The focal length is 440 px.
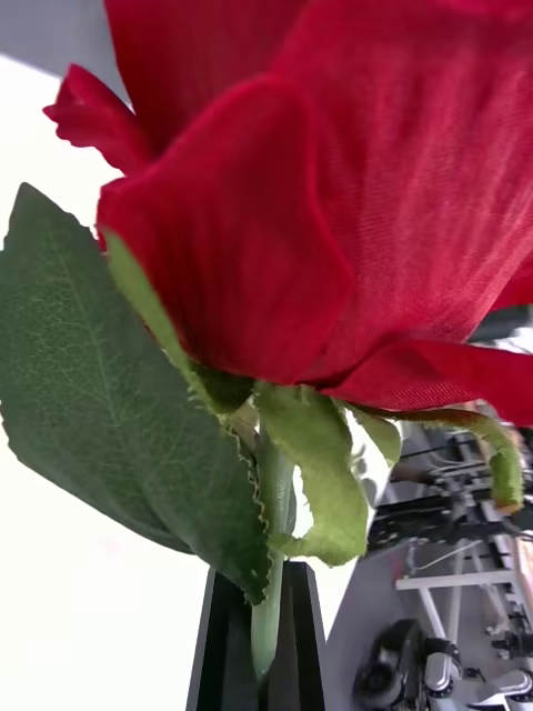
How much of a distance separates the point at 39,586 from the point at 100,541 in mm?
54

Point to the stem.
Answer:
[265,622]

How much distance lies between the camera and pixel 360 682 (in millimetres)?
2048

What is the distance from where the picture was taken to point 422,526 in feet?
3.585

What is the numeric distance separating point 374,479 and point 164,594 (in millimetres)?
577

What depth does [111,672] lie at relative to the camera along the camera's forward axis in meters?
0.311

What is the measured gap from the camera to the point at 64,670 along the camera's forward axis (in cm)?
28.6

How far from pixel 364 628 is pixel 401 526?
150.7 centimetres

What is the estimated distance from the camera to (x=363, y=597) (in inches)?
93.65

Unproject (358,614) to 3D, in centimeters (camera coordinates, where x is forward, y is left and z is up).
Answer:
(226.0, -49.1, -135.8)

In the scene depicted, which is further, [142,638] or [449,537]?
[449,537]

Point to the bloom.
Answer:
(334, 190)

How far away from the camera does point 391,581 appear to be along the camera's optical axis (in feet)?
9.074

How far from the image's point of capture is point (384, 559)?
9.223 ft

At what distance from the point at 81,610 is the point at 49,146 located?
0.416m

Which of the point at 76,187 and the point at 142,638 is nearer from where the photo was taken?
the point at 142,638

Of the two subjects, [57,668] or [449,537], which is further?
[449,537]

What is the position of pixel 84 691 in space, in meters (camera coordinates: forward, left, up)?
(0.292, 0.121, -0.228)

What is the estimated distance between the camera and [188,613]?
38.4cm
